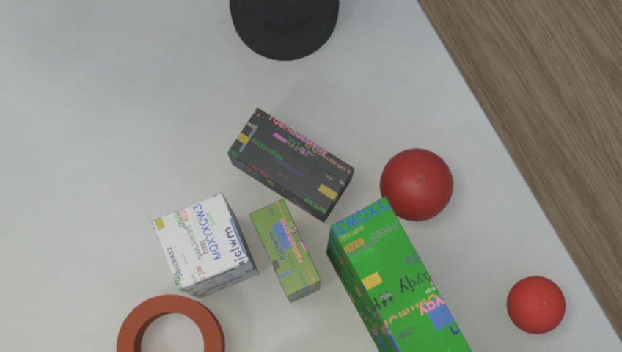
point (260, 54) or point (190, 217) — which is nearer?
point (190, 217)

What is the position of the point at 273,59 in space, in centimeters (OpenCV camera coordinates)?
(-4.3, -13.7, 119.5)

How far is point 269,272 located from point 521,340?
29.4 cm

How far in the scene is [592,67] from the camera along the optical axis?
1.943 meters

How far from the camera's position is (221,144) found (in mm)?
1187

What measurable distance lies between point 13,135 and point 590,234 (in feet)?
3.694

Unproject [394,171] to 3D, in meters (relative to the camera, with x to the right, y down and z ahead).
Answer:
(0.092, -0.005, 1.114)

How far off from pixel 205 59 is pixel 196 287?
1.028ft

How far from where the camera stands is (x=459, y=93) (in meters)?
1.196

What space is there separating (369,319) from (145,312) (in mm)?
251

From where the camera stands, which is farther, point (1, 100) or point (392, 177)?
point (1, 100)

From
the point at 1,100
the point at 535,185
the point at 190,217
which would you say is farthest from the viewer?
the point at 535,185

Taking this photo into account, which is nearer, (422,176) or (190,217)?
(190,217)

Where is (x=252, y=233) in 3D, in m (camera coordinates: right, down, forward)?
(-0.067, 0.066, 1.170)

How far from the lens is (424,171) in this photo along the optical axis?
1.106m

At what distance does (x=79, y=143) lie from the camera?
118.7cm

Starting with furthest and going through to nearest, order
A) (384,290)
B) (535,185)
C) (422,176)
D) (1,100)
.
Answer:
(535,185) → (1,100) → (422,176) → (384,290)

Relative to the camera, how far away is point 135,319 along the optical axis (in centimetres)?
110.6

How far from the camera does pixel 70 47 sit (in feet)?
3.955

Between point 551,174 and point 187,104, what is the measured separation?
0.935 m

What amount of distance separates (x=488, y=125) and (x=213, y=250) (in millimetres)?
393

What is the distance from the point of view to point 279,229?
0.995m

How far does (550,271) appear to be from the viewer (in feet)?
3.815
